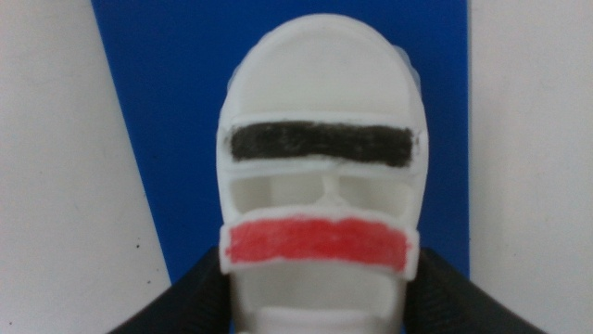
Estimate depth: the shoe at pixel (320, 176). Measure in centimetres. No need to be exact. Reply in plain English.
Measured from the camera, the shoe at pixel (320, 176) is 9 centimetres away.
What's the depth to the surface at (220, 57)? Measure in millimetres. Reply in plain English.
Along the camera's viewing axis, the surface at (220, 57) is 129 millimetres out.
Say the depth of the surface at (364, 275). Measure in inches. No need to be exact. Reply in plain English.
In camera coordinates, the surface at (364, 275) has a depth of 4 inches.
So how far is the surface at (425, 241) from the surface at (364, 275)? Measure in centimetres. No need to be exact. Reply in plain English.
The 3D distance between the surface at (425, 241) and the surface at (364, 275) comes to 6 centimetres.
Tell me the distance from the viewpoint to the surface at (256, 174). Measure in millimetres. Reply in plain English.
The camera is separated from the surface at (256, 174) by 97 millimetres.
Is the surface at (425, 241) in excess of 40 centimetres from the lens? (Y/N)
N
